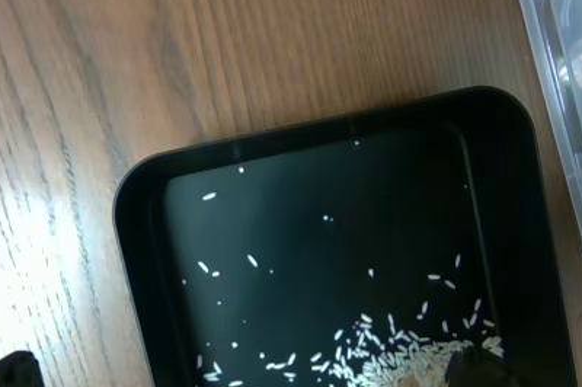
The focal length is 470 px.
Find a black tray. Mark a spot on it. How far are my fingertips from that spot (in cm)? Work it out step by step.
Where the fingertips would meet: at (239, 375), depth: about 9.5 cm
Black tray: at (416, 172), depth: about 24.5 cm
Ahead = object depth - fingertip depth = 24.5 - 9.5 = 15.0 cm
Right of the fingertips: about 9.1 cm
Down from the fingertips: about -5.2 cm
Total distance = sqrt(ahead^2 + right^2 + down^2) = sqrt(15.0^2 + 9.1^2 + (-5.2)^2) = 18.3 cm
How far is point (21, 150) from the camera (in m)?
0.23
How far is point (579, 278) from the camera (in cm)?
26.0
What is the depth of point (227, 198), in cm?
23.7
